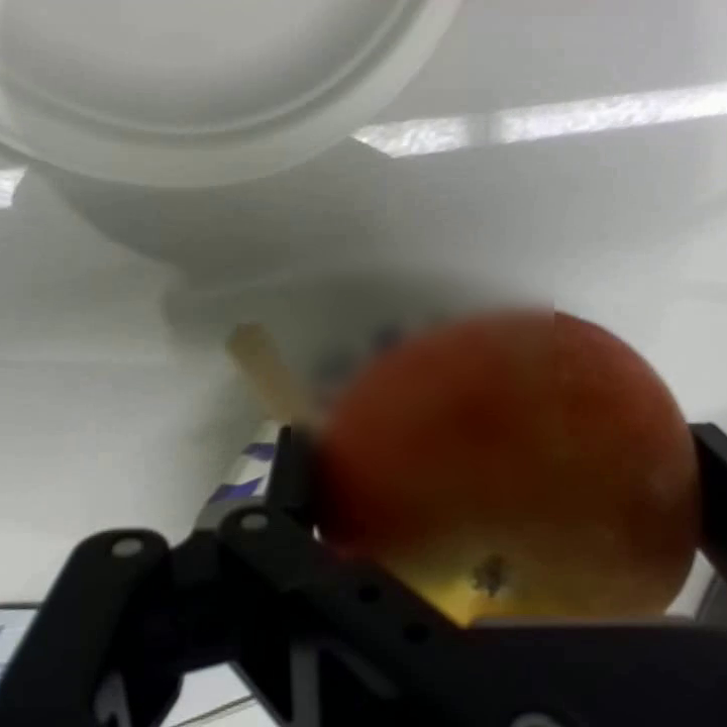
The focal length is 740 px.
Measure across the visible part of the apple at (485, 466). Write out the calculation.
Actual span ≈ 6.9 cm
Endpoints: (320, 472), (694, 459)
Span in the image = √((694 - 320)² + (472 - 459)²) = 374 px
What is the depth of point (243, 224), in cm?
20.2
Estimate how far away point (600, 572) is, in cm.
12.5
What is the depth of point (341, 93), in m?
0.19
